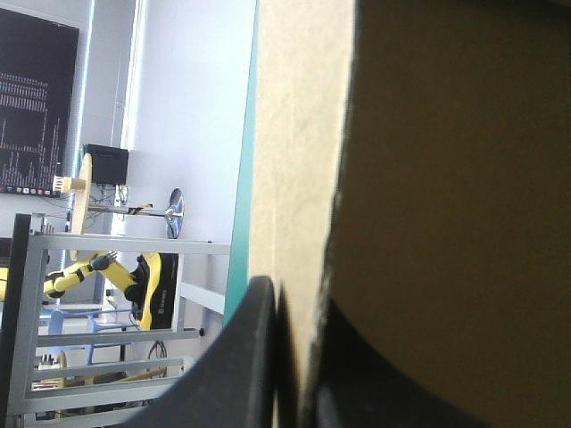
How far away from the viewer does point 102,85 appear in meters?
4.097

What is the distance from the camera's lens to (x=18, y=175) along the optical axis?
147.24 inches

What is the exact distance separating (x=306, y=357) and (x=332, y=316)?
0.017 m

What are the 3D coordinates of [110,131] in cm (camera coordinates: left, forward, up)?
(159.3, 411.7, 56.3)

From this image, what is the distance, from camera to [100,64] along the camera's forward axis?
409.4cm

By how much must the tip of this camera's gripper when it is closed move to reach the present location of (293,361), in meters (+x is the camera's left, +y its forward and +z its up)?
(-0.001, -0.038, 0.000)

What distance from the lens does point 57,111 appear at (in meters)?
3.913

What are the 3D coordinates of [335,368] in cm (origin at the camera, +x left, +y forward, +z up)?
(-0.9, 7.4, -2.9)

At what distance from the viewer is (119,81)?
4.182m

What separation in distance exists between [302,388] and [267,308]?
2.3 cm

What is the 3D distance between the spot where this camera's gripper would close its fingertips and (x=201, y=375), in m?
0.050

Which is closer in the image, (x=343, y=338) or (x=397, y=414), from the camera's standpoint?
(x=397, y=414)

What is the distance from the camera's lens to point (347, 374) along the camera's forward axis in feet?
0.236

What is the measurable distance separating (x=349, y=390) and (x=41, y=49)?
4503 mm

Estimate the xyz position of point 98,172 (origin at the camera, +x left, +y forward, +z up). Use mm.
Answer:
(1621, 3926, 173)

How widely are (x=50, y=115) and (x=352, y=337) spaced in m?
4.359

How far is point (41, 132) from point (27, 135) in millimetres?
112

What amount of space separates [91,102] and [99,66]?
1.135 ft

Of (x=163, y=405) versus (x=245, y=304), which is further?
(x=245, y=304)

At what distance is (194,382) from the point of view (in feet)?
0.232

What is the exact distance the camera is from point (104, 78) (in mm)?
4109

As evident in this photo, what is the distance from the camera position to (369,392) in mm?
66
